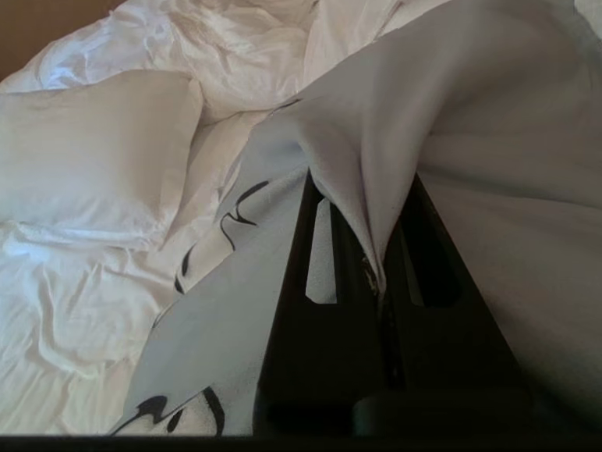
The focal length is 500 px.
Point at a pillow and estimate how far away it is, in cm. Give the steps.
Location: (68, 161)
Endpoints: (63, 229), (79, 87)
Span in pixels = √((79 − 63)² + (229 − 87)²) = 143 px
Physical span ≈ 32.5 cm
Depth = focal length × physical span ÷ span in pixels = 500 × 32.5 ÷ 143 = 113.6 cm
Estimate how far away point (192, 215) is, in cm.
97.8
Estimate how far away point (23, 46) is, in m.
2.63
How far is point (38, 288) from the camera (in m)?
1.00
